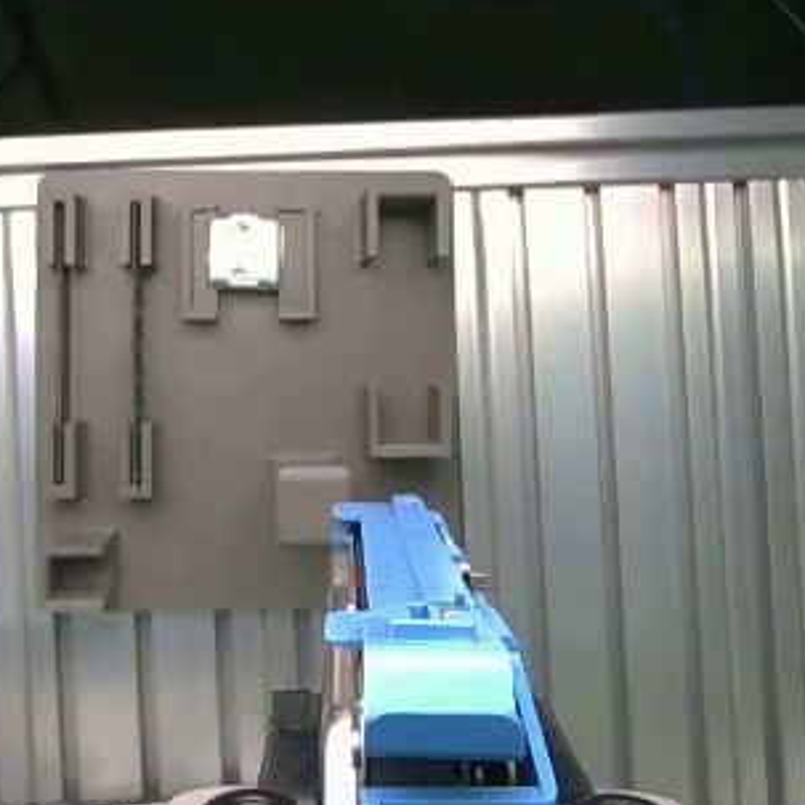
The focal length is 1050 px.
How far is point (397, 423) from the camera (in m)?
0.52
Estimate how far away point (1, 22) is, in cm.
135.8
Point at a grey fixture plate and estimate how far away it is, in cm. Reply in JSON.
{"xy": [245, 330], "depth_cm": 52.2}
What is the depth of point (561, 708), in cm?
53.1
